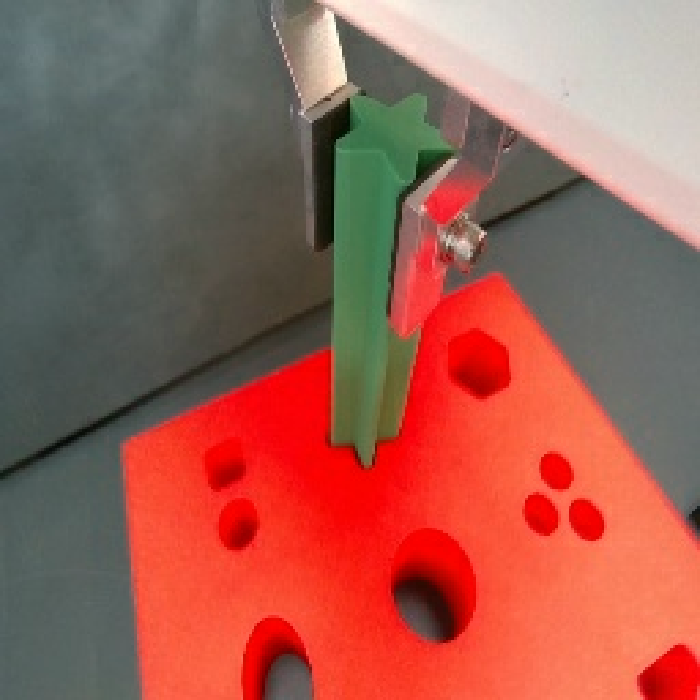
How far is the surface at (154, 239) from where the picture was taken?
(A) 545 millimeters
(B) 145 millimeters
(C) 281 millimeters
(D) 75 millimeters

(C) 281 millimeters

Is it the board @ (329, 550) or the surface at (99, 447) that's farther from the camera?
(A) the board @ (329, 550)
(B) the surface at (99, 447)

(B) the surface at (99, 447)

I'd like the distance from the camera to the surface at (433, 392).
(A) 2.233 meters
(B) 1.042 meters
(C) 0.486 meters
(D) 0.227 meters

(D) 0.227 meters

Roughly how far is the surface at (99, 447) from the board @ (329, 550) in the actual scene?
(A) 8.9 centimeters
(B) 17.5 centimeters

(B) 17.5 centimeters

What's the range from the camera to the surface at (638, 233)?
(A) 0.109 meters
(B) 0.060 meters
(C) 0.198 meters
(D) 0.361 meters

(D) 0.361 meters

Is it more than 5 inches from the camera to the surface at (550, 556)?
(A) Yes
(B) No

(A) Yes

